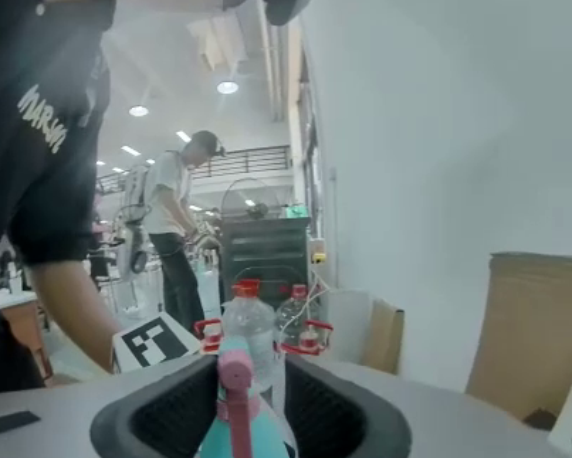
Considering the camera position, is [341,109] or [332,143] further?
[332,143]

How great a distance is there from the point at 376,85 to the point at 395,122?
213mm

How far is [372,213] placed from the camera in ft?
3.235

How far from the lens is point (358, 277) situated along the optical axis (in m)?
1.218

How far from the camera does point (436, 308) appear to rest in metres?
0.524

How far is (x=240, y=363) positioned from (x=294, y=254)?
3.518 feet

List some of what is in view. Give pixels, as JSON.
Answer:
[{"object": "pink trigger", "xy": [243, 450]}]

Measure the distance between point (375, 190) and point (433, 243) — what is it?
1.438 feet

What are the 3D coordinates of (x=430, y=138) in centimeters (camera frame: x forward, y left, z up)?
(52.3, -39.5, 24.7)

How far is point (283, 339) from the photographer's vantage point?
0.874 m

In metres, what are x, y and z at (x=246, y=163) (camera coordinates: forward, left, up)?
(5.171, 0.954, 1.624)

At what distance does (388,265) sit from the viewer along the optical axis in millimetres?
844

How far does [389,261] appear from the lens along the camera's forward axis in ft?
2.723

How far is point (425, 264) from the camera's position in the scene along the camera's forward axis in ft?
1.934

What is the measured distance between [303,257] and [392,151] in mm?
664

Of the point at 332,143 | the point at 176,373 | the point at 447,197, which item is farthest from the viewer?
the point at 332,143

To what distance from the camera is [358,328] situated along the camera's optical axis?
90.4 cm

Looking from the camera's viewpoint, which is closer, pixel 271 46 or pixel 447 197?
pixel 447 197
